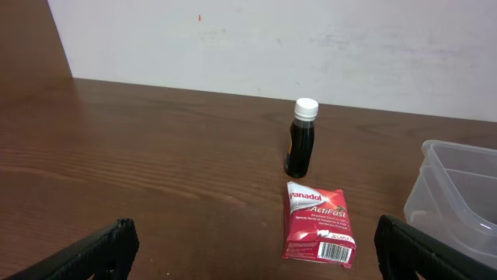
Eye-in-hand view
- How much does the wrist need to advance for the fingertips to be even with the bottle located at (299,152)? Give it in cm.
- 23.3 cm.
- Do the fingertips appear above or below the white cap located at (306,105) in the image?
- Below.
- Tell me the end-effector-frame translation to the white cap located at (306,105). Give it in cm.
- 7.1 cm to the right, 2.8 cm down, 23.6 cm forward.
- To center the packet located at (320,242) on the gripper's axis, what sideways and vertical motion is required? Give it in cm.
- 7.0 cm to the right, 12.8 cm down.
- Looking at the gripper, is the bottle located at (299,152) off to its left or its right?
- Right.
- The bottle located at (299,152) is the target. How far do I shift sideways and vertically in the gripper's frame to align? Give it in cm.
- 6.7 cm to the right, 9.4 cm down.
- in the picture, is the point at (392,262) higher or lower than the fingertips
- Lower.
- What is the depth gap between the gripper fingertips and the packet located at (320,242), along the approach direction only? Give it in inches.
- 4.3 in.
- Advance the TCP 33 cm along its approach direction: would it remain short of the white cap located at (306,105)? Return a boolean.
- False
